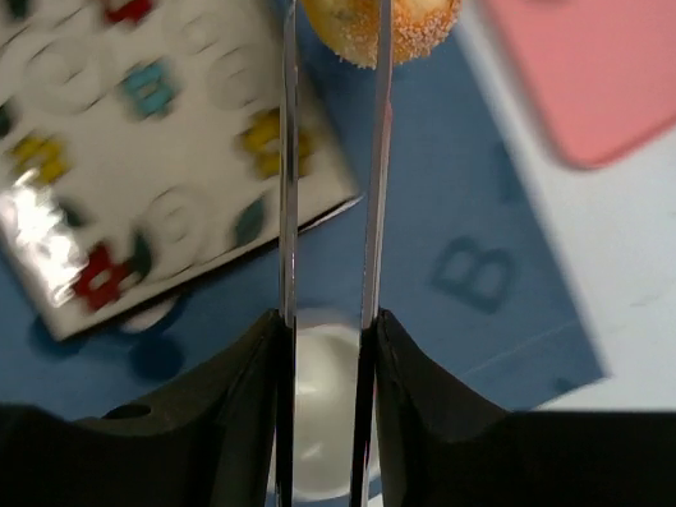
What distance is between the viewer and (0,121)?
0.31m

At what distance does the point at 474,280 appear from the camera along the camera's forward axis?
351 millimetres

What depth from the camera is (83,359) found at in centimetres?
32.6

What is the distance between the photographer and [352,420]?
24.6cm

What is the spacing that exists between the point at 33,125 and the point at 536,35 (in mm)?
336

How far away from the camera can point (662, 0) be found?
0.36 metres

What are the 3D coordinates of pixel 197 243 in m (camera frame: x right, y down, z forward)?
(-0.089, -0.006, 0.320)

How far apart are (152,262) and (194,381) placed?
9.63 inches

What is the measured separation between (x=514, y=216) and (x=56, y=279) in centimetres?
30.4

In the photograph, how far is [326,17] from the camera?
18.1 cm

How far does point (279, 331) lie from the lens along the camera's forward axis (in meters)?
0.12

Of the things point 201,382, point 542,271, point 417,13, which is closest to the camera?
point 201,382

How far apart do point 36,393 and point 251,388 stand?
30.5cm

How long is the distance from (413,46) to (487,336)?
0.23 meters

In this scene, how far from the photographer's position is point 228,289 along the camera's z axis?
335mm

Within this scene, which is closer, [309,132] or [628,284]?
[309,132]

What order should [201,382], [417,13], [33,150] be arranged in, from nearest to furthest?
[201,382], [417,13], [33,150]

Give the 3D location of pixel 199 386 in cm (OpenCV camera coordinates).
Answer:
(-2.4, 2.4, 8.8)

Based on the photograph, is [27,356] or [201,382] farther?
[27,356]

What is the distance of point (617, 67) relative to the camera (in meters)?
0.36

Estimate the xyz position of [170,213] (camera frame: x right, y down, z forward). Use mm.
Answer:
(-106, -25, 321)

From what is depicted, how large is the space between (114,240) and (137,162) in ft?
0.17

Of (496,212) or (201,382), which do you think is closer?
(201,382)
